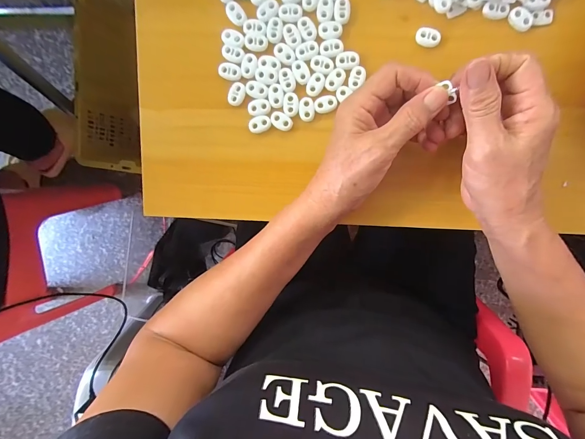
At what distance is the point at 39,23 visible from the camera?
2.682 feet

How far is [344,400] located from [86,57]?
751mm

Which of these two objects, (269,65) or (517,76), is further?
(269,65)

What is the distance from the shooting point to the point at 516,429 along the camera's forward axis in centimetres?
16.5

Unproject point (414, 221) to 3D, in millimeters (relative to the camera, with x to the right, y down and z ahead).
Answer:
(127, 2, 299)

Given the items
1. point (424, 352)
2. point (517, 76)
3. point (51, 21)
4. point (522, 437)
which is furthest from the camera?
point (51, 21)

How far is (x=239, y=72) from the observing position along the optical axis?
0.286 metres

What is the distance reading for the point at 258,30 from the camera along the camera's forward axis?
27.8 centimetres

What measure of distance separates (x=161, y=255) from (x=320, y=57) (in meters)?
0.750

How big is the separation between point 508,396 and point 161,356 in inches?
15.80

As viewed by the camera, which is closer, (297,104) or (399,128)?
(399,128)

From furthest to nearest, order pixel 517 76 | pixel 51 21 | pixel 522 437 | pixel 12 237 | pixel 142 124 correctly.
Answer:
pixel 51 21 → pixel 12 237 → pixel 142 124 → pixel 517 76 → pixel 522 437

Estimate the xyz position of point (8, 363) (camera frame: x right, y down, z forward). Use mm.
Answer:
(-916, 465, 1013)

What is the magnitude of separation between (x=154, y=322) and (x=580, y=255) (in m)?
0.627

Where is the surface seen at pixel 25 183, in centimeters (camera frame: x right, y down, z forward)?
(-70.9, -9.8, 81.8)

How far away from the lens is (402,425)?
16.6 cm

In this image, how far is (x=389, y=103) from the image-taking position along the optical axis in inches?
9.66

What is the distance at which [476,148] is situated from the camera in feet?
0.673

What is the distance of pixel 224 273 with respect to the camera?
28.8 centimetres

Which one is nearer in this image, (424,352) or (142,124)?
(424,352)

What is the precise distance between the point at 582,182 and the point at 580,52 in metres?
0.116

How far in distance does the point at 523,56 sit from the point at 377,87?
0.322 feet

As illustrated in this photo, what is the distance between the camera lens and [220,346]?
0.935 ft
